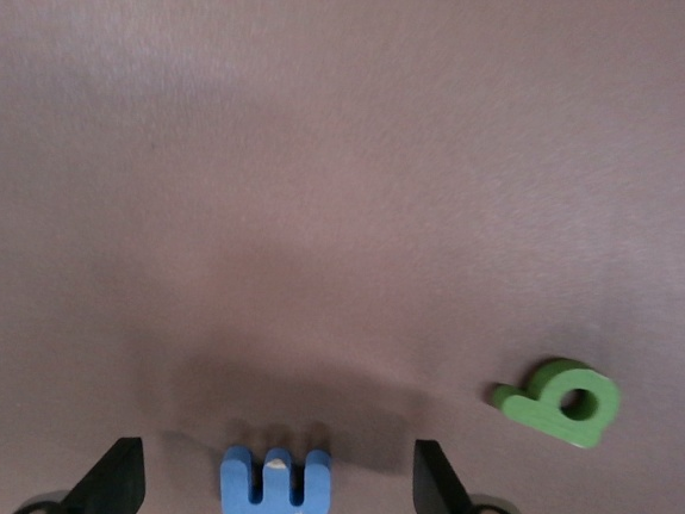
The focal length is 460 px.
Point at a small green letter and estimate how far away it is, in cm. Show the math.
Location: (580, 422)
Opposite edges: (543, 432), (573, 360)
Size in the image = sqrt((573 - 543)^2 + (432 - 360)^2) = 78 px
True size: about 2.4 cm
Depth = focal length * true size / size in the image = 460 * 2.4 / 78 = 14.2 cm
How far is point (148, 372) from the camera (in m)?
0.150
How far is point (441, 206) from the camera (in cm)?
13.3
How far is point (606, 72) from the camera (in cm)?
12.2
